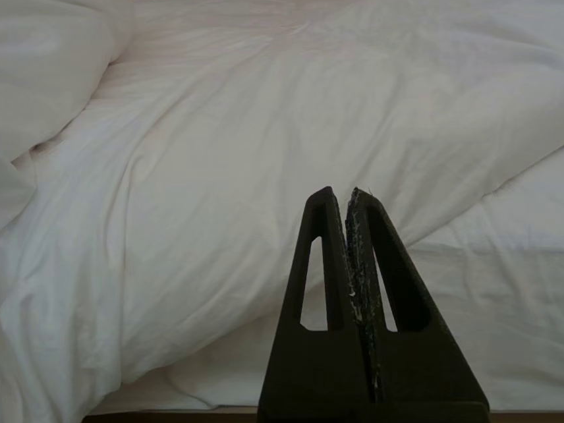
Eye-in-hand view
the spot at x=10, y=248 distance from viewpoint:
37.9cm
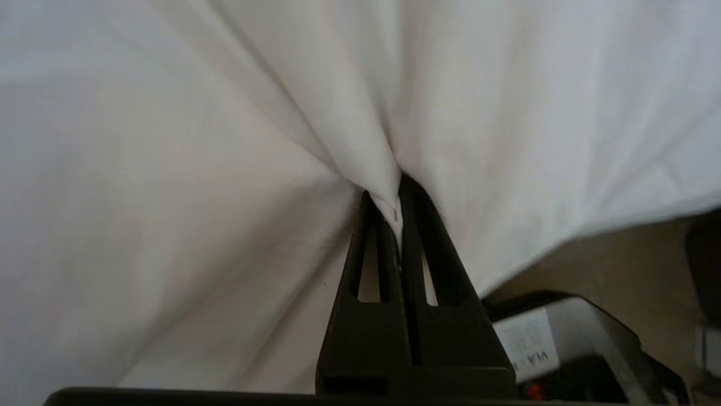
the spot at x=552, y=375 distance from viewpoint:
59.4cm
